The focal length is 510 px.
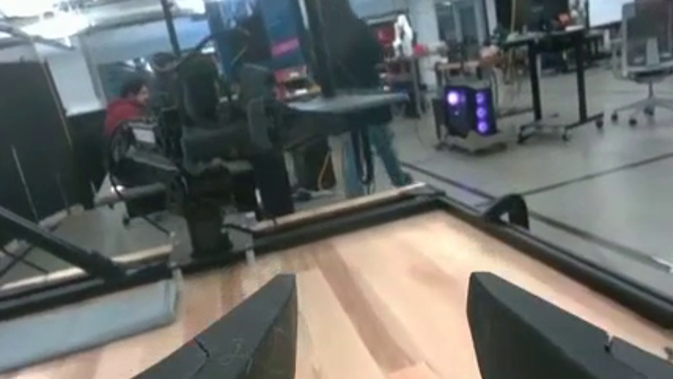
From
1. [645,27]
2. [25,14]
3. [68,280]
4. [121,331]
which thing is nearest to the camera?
[121,331]

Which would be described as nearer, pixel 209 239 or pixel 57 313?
pixel 57 313

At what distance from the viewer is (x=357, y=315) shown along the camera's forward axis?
0.533m

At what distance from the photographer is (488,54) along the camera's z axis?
4954 millimetres

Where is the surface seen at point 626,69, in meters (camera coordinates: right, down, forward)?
(2.774, -1.140, 4.899)

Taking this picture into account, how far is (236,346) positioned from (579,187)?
3.751 metres

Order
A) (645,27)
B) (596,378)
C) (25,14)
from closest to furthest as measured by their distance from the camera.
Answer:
(596,378) → (25,14) → (645,27)

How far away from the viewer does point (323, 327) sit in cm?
52.0

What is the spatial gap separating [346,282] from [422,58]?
460.9 centimetres

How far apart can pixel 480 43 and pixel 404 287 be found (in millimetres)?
4804

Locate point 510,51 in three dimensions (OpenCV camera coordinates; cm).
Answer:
(167.3, -132.9, 495.3)

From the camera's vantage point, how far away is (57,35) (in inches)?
162.97

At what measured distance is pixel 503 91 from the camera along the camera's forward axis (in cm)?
508.8

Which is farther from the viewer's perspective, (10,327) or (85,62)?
(85,62)

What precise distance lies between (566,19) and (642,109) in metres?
1.239

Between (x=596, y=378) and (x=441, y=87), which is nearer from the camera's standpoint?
(x=596, y=378)

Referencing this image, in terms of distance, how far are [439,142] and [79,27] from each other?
3467mm

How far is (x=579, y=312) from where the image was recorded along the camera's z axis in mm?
460

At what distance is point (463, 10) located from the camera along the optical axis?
16.059 feet

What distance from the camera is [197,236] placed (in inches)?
29.75

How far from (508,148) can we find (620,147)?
0.943 meters

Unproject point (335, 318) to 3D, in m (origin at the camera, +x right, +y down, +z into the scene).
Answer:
(-0.001, 0.136, 0.534)

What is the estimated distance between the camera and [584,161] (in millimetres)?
3987
